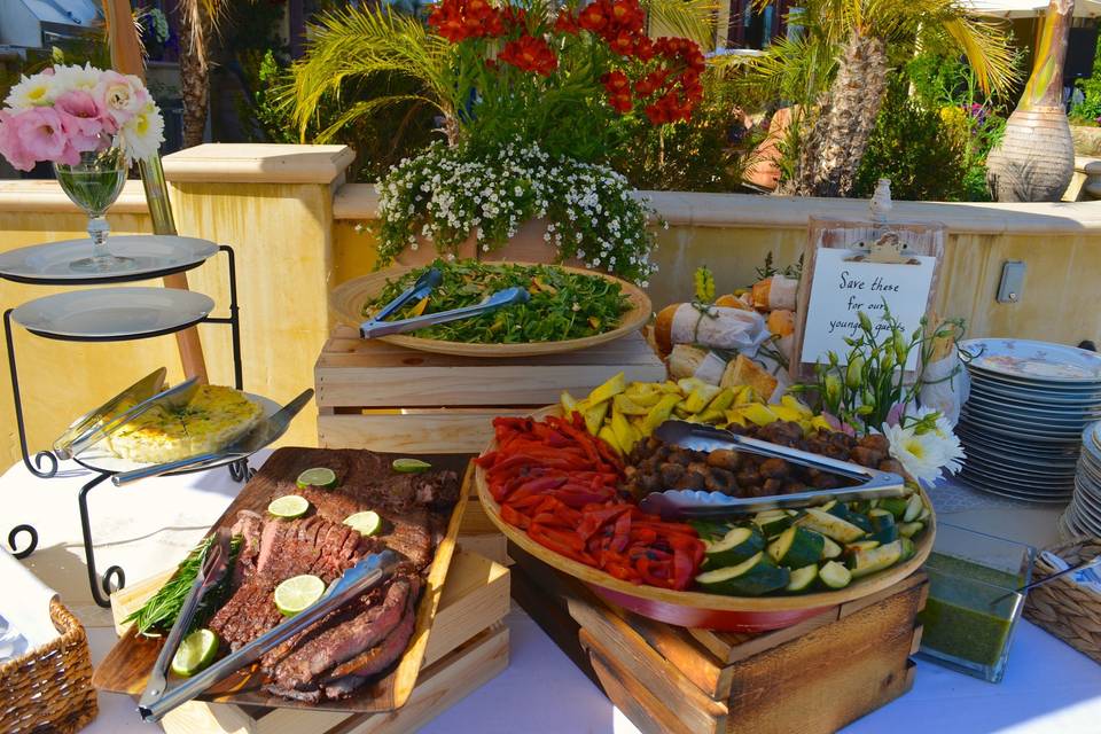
Estimate the actual length of the white ceramic plate located at (120, 463).
Options: 1.4 feet | 0.3 feet | 0.5 feet | 0.8 feet
-> 0.8 feet
How much distance separates the camera from the metal tongs on meat board located at (264, 642)?
Options: 3.8 feet | 2.1 feet
-> 3.8 feet
Roughly how long would you say the wooden crate located at (449, 392) is?
Options: 1.5 feet | 0.8 feet
-> 1.5 feet
